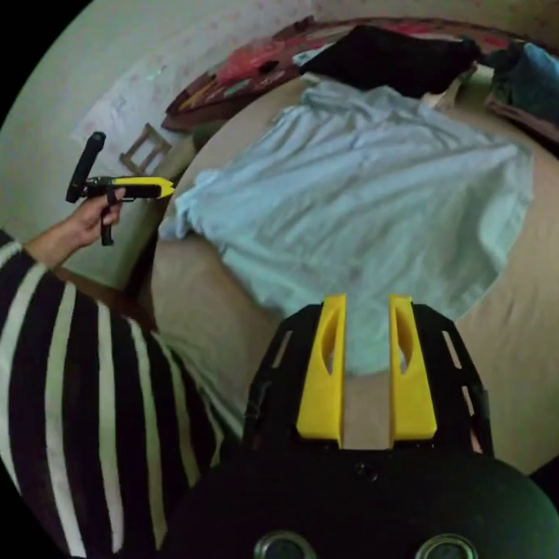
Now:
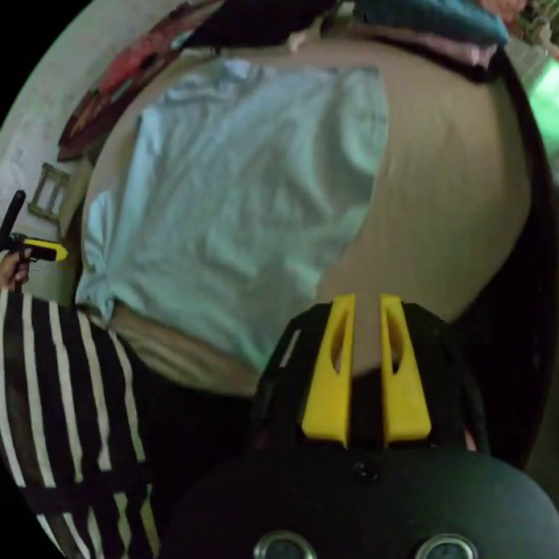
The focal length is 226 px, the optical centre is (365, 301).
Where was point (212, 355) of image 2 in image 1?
hidden
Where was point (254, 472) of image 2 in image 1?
on the gripper
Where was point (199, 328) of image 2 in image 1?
hidden
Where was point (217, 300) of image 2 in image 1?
hidden
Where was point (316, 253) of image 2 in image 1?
hidden
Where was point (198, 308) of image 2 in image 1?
hidden
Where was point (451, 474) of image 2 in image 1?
on the gripper
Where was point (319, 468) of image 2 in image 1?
on the gripper
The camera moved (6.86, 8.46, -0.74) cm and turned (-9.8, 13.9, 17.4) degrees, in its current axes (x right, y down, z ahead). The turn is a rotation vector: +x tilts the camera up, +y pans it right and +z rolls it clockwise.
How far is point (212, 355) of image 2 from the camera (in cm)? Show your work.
In image 1: hidden, so can't triangulate
Depth ≈ 22.5 cm
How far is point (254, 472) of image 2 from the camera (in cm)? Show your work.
In image 1: it moves with the camera, so can't triangulate
Depth ≈ 4.4 cm
